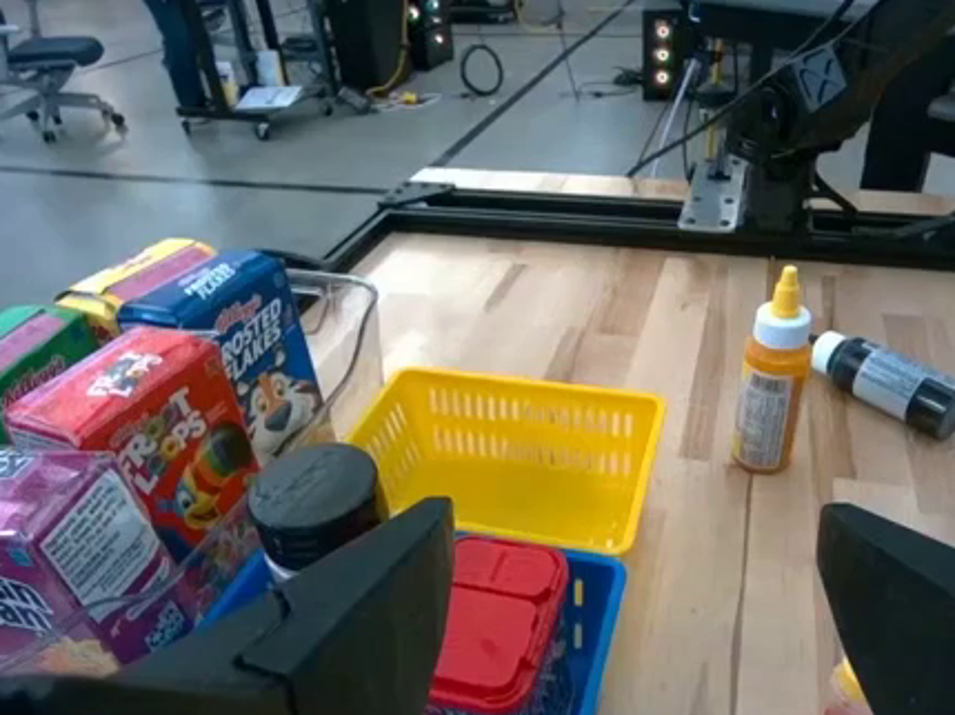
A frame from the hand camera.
**How far apart sideways are the gripper tips and the yellow plastic tray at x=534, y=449, and in what direction? Reply in plain English.**
Around 33 millimetres to the left.

**Would a 70 millimetres advance of the TCP along its approach vector fall short of the blue basket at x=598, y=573? Write 1 for yes and 0 for no.**
1

**How far forward until the jaws are level with the yellow plastic tray? Reply in plain English.**
About 280 millimetres.

**Wrist camera view: which way, up or down, to aim the gripper at the blue basket? Reply in plain English.**
Shift down, then it points at the blue basket.

